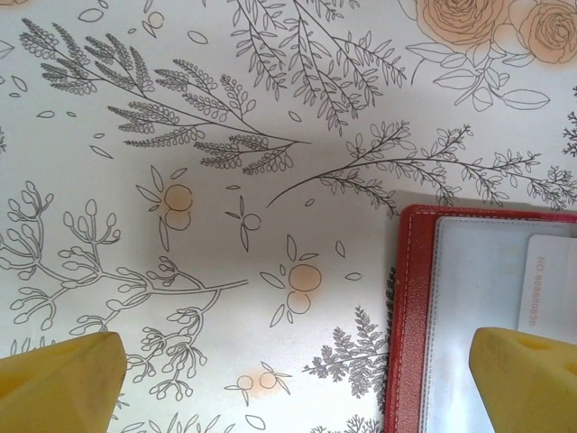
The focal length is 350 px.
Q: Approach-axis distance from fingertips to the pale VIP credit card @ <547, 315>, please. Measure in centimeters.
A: 4.0 centimeters
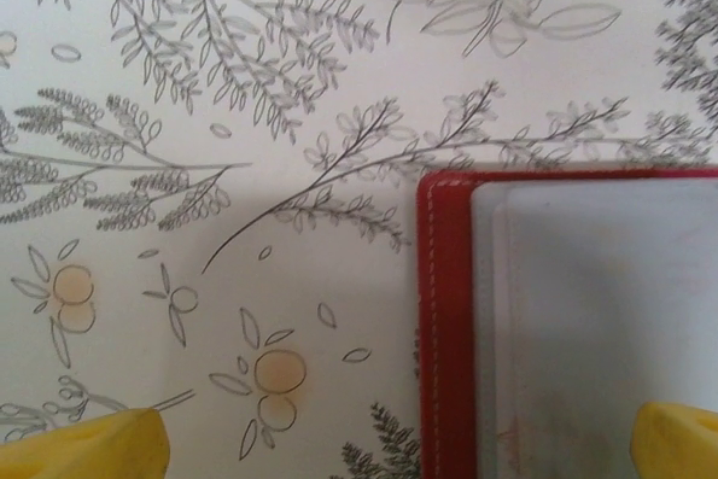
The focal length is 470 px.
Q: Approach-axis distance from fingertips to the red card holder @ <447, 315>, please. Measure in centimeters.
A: 2.6 centimeters
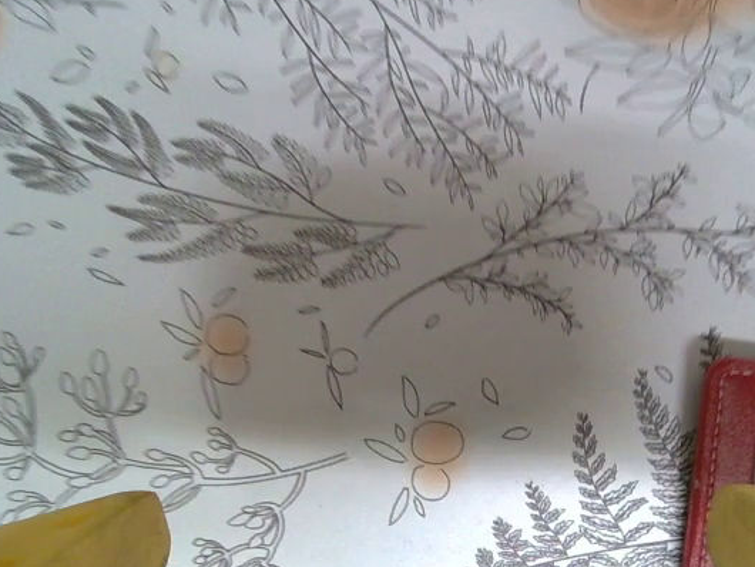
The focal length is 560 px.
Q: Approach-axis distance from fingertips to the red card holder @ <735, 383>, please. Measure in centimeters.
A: 4.0 centimeters
